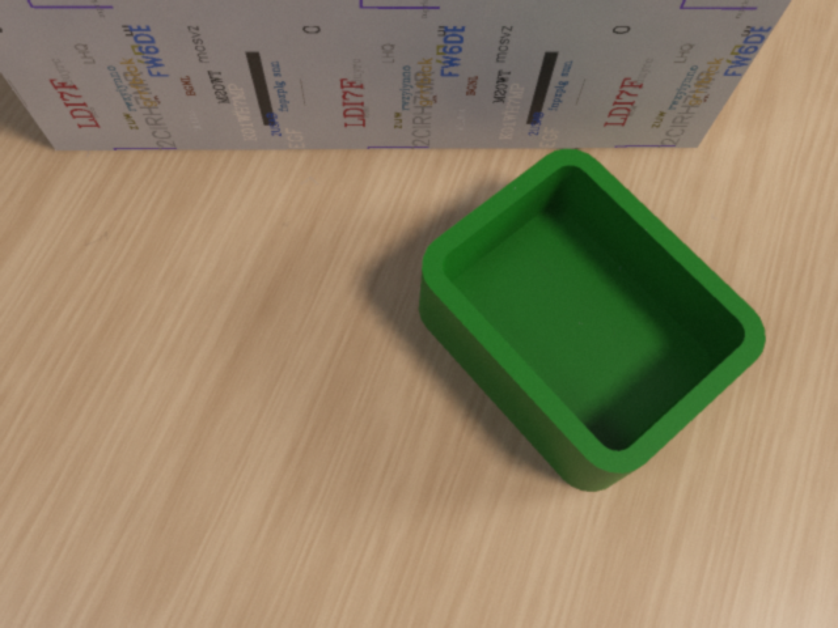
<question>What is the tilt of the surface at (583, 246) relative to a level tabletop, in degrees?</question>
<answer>0°</answer>
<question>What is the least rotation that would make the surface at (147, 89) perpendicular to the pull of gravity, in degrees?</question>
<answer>90°</answer>
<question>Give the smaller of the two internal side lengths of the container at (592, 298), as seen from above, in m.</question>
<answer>0.055m</answer>
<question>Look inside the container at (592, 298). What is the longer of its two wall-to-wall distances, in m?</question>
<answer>0.074m</answer>
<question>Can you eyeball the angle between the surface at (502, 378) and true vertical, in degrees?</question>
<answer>0°</answer>
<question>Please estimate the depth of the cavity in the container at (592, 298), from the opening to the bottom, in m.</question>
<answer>0.027m</answer>
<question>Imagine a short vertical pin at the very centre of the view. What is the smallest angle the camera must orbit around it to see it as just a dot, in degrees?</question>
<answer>21°</answer>
